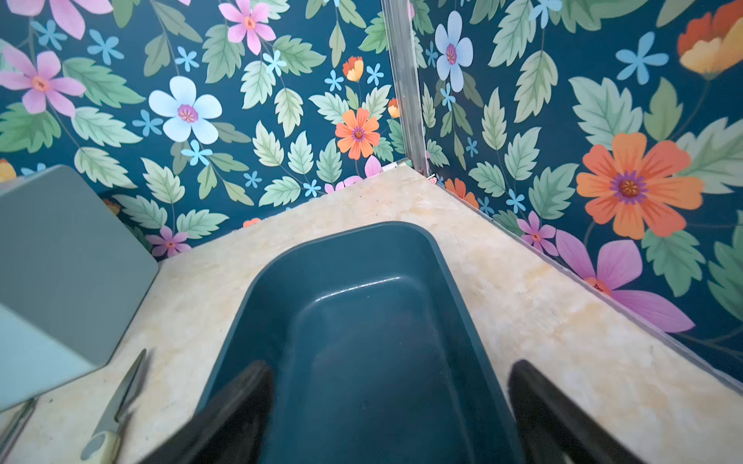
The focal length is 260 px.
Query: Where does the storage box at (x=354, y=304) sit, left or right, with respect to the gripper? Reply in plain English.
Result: To center on the storage box at (x=354, y=304), the arm must translate left.
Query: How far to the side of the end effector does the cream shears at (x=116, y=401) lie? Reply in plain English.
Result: The left/right gap between the gripper fingers and the cream shears at (x=116, y=401) measures 0.234 meters left.
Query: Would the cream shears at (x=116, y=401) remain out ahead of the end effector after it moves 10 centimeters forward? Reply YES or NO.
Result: NO
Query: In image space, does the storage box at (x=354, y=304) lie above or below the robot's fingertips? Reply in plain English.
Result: In the image, the storage box at (x=354, y=304) is above the robot's fingertips.
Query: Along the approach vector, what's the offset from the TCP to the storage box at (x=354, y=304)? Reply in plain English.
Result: The fingertips would come level with the storage box at (x=354, y=304) after a forward move of 0.143 meters.
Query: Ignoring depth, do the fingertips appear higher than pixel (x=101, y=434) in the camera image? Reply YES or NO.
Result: YES.
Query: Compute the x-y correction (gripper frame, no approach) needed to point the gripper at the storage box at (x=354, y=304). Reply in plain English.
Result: Aligning the claw with the storage box at (x=354, y=304) in the gripper's own frame takes 0.022 meters left and 0.095 meters down.
